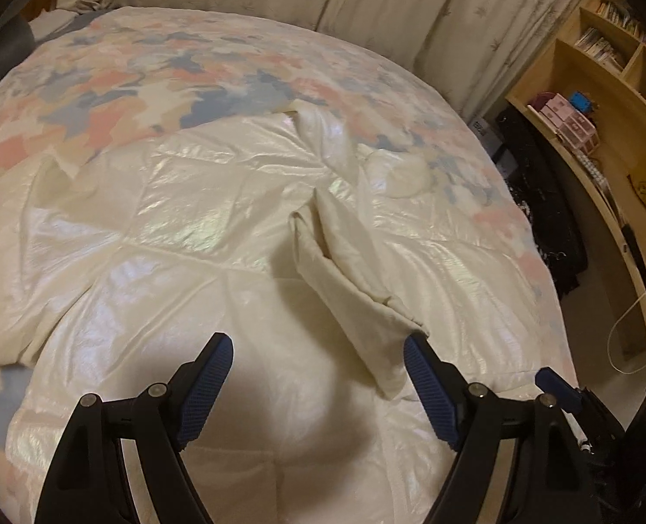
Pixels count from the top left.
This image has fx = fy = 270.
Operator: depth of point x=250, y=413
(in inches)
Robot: 6.2 in, roughly.
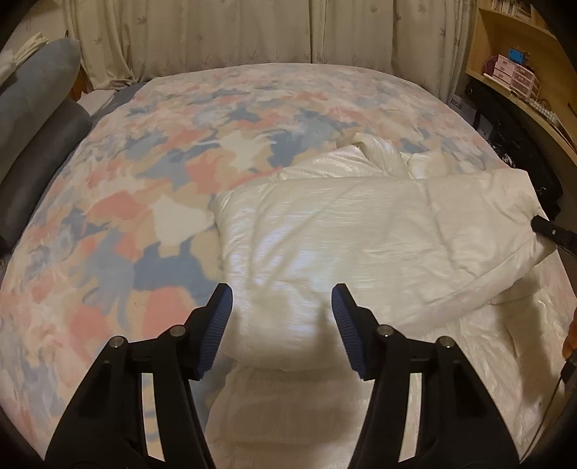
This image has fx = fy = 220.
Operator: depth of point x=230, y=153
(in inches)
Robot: 17.4 in, roughly.
